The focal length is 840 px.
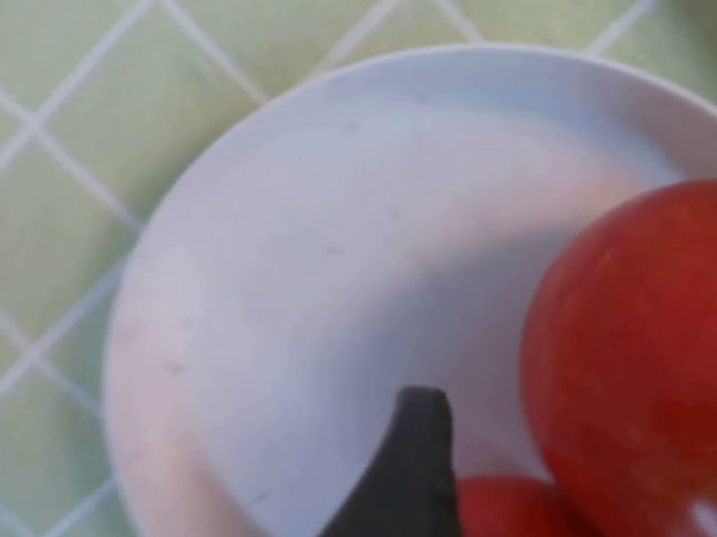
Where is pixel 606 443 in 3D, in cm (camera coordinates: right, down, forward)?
(4.3, 3.0, 14.4)

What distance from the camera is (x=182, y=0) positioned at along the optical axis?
207 mm

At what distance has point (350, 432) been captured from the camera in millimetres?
228

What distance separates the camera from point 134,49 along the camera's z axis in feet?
0.695

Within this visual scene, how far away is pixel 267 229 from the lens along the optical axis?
0.703ft

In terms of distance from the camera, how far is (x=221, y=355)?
0.227m

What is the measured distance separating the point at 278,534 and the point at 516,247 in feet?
0.351

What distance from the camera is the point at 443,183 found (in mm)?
206

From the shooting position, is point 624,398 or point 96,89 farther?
point 96,89

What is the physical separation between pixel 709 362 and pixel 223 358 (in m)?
0.133

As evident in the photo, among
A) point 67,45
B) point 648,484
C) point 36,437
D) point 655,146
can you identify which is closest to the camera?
point 648,484

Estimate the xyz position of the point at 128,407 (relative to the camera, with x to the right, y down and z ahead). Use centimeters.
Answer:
(-6.0, 3.6, 22.0)

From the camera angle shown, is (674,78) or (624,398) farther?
(674,78)

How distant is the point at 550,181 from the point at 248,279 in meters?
0.081

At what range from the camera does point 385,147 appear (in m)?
0.205

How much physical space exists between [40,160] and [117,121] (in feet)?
0.078

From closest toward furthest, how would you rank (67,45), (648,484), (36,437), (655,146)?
(648,484) → (655,146) → (67,45) → (36,437)

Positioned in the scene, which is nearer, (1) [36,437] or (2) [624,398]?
(2) [624,398]

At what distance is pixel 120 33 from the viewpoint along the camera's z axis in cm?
21.1

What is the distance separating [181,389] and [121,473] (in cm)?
2.6

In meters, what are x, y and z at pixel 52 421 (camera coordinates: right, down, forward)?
(-0.087, 0.044, 0.243)

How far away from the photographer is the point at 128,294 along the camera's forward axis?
0.208 meters

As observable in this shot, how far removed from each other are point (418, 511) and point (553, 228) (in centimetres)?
13.9
